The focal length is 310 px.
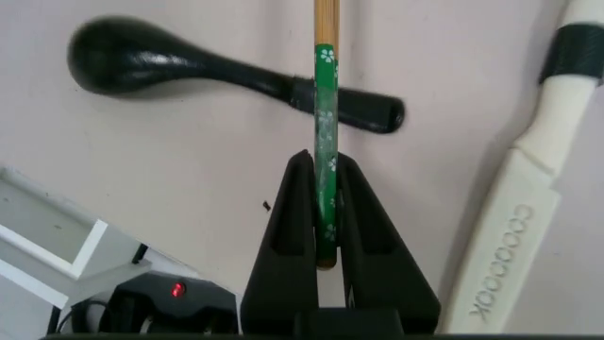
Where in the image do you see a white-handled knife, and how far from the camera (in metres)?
[514,217], 0.141 metres

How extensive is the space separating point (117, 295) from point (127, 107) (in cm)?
71.1

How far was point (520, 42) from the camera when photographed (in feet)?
0.526

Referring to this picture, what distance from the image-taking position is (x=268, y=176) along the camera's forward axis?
155mm

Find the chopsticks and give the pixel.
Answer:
[325,85]

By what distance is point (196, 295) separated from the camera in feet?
2.285

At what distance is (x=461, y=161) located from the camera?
0.507 feet

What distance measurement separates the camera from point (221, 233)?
15.3 cm

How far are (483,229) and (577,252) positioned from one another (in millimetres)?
52

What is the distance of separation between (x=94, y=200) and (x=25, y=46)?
9.4 centimetres

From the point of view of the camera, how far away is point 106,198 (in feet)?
0.511

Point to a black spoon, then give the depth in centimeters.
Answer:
[142,58], 13.8 centimeters

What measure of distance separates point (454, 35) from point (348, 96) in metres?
0.070

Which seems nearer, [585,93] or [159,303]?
[585,93]

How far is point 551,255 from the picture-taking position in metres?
0.149

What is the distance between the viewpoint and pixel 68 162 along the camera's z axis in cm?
15.8

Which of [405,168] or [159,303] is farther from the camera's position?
[159,303]

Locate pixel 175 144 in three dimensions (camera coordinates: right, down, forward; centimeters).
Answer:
(-6.4, -1.4, 15.8)

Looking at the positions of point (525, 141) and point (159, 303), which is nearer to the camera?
point (525, 141)

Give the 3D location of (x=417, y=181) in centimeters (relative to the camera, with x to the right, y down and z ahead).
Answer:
(5.9, 0.5, 15.4)
